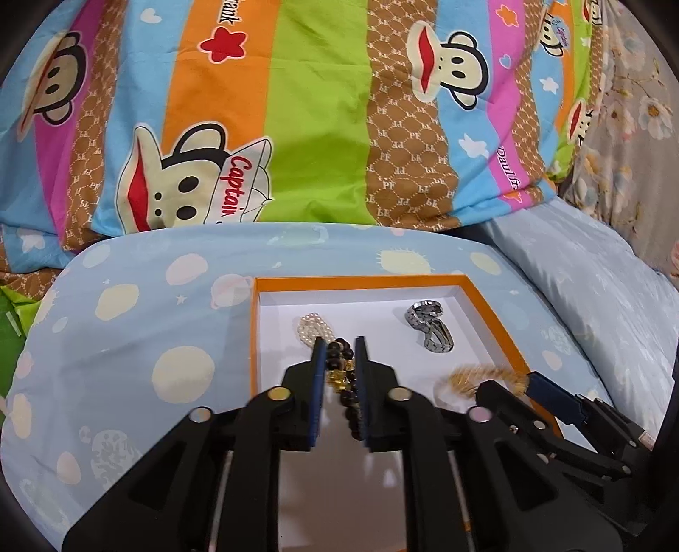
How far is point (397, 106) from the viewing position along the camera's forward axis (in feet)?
1.13

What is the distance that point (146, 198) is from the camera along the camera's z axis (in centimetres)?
24.5

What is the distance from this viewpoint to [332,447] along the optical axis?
5.41 inches

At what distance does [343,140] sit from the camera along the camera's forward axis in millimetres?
317

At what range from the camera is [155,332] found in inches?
6.72

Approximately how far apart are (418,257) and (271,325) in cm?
19.5

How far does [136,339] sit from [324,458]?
0.555 feet

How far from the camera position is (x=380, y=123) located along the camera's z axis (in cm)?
34.1

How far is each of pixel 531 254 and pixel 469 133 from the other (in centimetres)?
23.8

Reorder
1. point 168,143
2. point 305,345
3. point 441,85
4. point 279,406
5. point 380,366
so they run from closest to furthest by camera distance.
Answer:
1. point 279,406
2. point 380,366
3. point 305,345
4. point 168,143
5. point 441,85

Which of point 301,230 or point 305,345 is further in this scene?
point 301,230

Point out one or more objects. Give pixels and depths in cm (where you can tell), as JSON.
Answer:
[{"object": "black bead bracelet", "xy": [342, 365]}, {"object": "silver watch", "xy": [431, 325], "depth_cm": 21.4}, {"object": "gold cuff bracelet", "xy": [475, 376]}, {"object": "pearl bracelet", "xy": [308, 329]}, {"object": "orange-rimmed white tray", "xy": [488, 304]}, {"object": "striped cartoon-monkey duvet", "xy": [297, 119], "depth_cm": 29.0}]

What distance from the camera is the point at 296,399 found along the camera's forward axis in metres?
0.08

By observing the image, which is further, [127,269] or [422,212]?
[422,212]

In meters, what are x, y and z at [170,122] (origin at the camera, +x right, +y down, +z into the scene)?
(-0.202, -0.184, 0.224)

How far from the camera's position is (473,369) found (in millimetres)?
194

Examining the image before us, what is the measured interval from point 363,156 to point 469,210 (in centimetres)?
18.8

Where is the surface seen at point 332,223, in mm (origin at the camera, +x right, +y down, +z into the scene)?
(-8, -63, 315)
